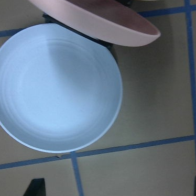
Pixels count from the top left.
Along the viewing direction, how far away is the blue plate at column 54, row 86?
The camera is 42.2 cm from the blue plate at column 54, row 86.
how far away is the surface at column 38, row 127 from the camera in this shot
That's 42.6 cm.
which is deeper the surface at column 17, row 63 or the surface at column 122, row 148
the surface at column 122, row 148
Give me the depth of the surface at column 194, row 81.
44.7 cm.
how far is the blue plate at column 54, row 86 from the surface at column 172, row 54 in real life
About 21.6 cm, straight-line.
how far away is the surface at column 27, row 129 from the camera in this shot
It's 41.6 cm away.
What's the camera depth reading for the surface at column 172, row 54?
It's about 43.3 cm away.
